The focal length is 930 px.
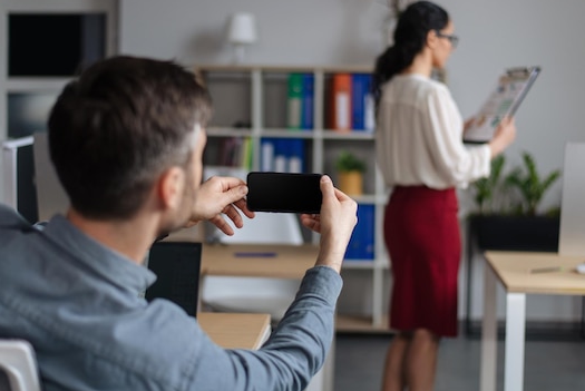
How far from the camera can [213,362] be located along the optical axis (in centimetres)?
113

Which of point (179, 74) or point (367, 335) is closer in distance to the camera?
point (179, 74)

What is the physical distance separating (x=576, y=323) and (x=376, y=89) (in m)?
2.86

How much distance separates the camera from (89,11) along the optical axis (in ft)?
20.2

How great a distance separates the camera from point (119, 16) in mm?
5940

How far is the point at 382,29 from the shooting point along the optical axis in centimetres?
570

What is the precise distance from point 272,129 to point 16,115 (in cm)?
189

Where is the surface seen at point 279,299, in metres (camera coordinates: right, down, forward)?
(-0.06, 0.47, 4.16)

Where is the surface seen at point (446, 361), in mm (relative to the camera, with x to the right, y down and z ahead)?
(835, 901, 5045)

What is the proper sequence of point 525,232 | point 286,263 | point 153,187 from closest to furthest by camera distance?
1. point 153,187
2. point 286,263
3. point 525,232

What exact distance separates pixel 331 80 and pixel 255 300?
6.33ft

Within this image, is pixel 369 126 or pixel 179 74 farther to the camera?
pixel 369 126

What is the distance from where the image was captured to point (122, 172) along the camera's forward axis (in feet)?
3.72

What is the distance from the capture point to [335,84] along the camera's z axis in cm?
553

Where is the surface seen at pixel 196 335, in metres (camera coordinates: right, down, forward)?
(-0.12, 0.17, 1.14)

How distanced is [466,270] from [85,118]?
4.96m

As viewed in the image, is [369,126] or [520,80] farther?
[369,126]

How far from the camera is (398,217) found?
360 centimetres

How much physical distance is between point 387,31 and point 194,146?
4.63 m

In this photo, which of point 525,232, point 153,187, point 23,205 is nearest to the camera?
point 153,187

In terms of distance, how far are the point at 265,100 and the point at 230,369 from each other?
4.83m

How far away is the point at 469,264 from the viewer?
5.65 meters

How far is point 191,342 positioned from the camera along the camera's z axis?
3.69 ft
